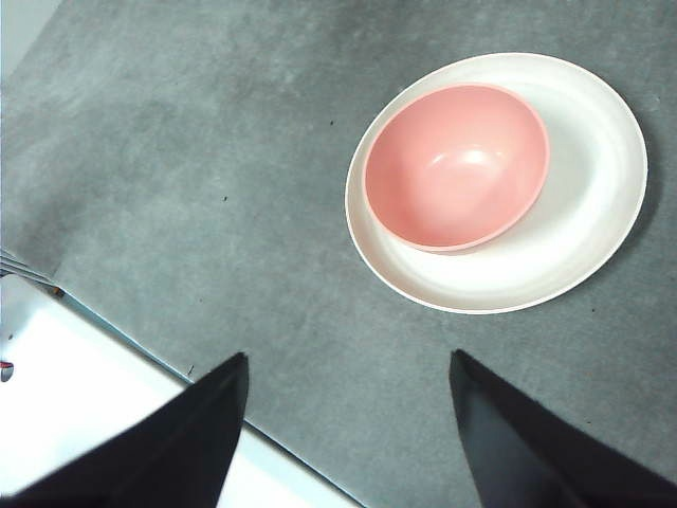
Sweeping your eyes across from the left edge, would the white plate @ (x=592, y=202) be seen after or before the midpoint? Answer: after
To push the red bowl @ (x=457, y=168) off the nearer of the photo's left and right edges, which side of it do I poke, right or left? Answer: left
